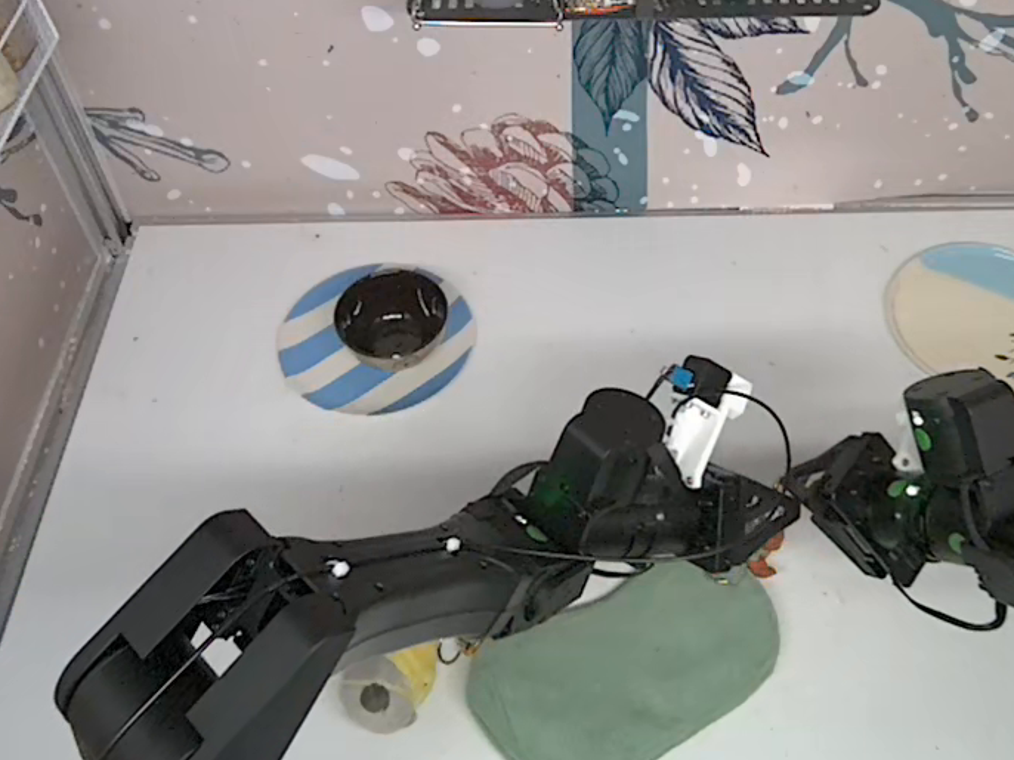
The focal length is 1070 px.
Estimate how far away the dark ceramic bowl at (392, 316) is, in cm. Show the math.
Real span ≈ 11.6 cm
Opposite edges: (334, 316), (450, 316)
Span in the image = 450 − 334 = 116 px
Depth = focal length × real span / span in the image = 1070 × 11.6 / 116 = 107.0 cm
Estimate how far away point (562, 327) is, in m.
1.128
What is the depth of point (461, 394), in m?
1.079
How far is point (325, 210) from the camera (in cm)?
126.9
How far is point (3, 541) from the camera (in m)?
1.036
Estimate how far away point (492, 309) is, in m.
1.122
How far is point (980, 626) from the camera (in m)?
0.688
